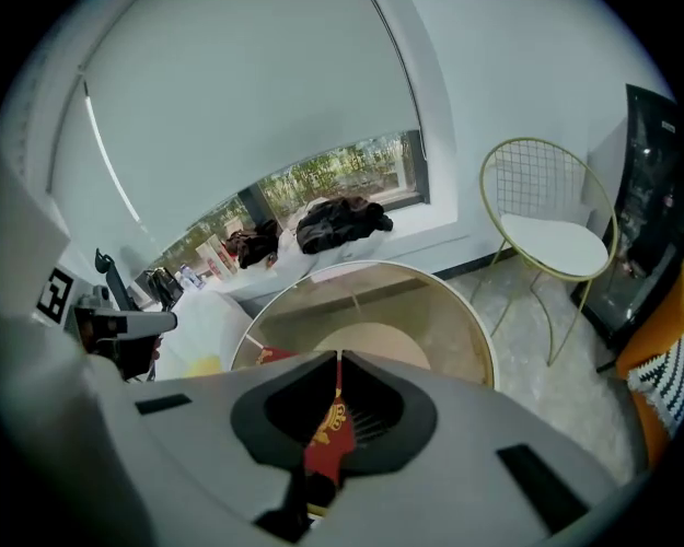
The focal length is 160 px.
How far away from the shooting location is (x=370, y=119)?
54.6cm

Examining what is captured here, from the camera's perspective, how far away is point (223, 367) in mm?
640

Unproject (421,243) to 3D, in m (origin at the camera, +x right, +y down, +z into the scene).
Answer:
(0.371, -0.139, 0.718)

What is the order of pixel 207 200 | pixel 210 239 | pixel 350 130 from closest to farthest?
pixel 350 130 → pixel 207 200 → pixel 210 239

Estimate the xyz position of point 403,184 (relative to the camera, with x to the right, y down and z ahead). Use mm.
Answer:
(431, -627, 1042)

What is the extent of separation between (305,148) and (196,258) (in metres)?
1.379

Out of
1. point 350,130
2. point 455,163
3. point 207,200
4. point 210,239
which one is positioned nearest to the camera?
point 455,163

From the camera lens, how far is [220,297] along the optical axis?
0.688m

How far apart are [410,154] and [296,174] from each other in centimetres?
69.4

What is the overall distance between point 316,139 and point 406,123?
0.407 metres

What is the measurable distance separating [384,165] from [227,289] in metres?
1.252

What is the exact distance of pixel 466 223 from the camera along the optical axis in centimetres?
65.8

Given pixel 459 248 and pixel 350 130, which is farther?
pixel 459 248

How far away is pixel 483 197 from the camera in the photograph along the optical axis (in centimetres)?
40.7

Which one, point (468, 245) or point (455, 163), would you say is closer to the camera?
point (455, 163)

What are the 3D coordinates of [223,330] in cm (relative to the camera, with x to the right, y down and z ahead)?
(-54.5, 26.7, 64.9)

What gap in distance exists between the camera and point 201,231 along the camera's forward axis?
3.575 feet

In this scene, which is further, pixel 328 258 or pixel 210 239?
pixel 210 239

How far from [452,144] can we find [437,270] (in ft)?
2.015

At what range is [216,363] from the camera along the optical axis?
2.281 feet

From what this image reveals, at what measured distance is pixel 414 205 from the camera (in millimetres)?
887

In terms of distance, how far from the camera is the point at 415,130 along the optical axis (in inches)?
24.96

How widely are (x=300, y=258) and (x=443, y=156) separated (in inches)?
29.80
